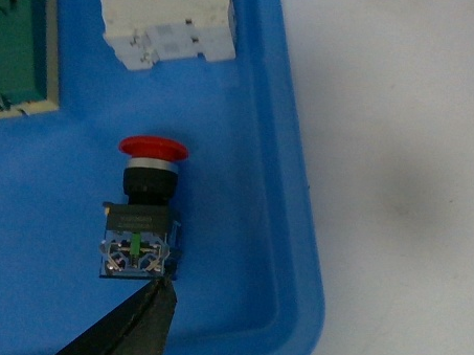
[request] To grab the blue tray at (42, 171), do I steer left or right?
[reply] left
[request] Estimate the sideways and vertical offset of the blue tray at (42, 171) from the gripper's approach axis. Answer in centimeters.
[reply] left by 16.5 cm and down by 4.6 cm
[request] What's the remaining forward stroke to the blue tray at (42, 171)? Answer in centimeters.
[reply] ~14.8 cm
